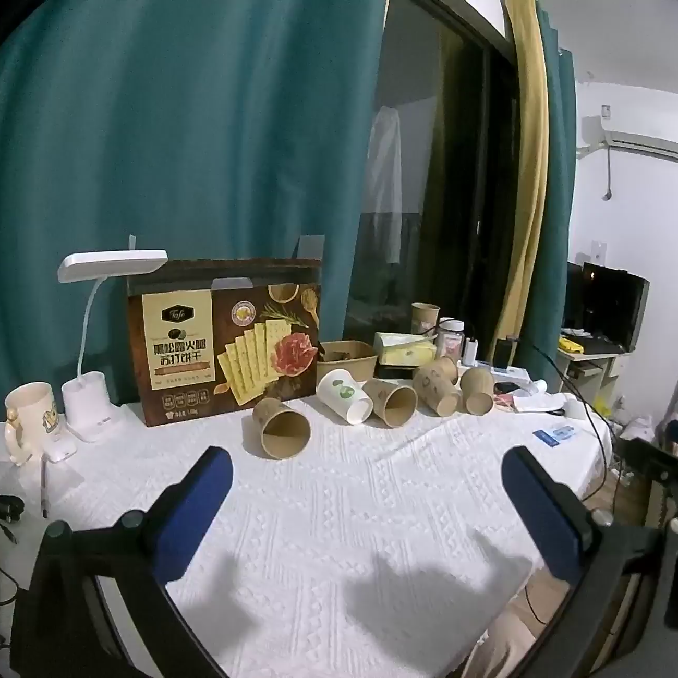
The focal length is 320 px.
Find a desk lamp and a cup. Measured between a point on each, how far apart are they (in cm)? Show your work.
Desk lamp: at (92, 418), depth: about 36.8 cm
Cup: at (394, 403), depth: about 55.6 cm
Offset across the image: about 48.8 cm
Depth offset = 55.6 - 36.8 = 18.8 cm
Distance = sqrt(offset across the image^2 + depth offset^2) = sqrt(48.8^2 + 18.8^2) = 52.3 cm
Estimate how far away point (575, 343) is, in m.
1.271
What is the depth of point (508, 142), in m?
1.036
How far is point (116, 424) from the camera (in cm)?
39.3
